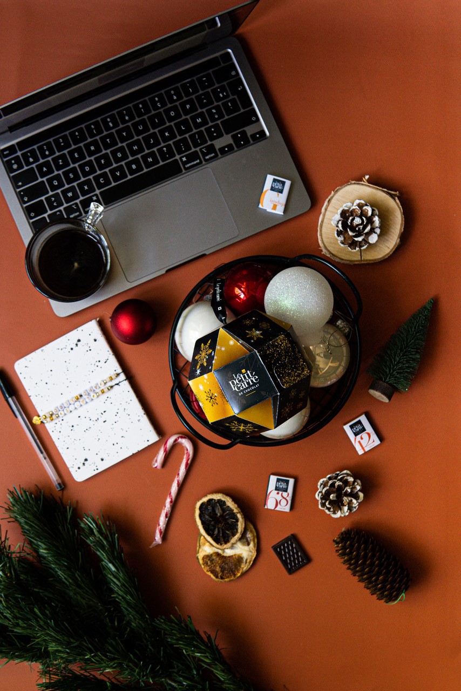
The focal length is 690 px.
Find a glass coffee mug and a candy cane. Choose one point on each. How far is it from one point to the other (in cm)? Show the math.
Glass coffee mug: at (69, 258), depth: about 73.6 cm
Candy cane: at (177, 478), depth: about 76.7 cm
Difference in the image plane: about 26.6 cm
Depth difference = 76.7 - 73.6 = 3.1 cm
Distance = sqrt(difference in the image plane^2 + depth difference^2) = sqrt(26.6^2 + 3.1^2) = 26.8 cm
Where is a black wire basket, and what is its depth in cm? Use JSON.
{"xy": [317, 395], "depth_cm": 74.9}
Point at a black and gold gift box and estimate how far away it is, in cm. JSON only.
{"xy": [251, 374], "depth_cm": 59.1}
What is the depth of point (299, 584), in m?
0.77
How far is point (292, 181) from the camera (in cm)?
75.3
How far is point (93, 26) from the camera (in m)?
0.73
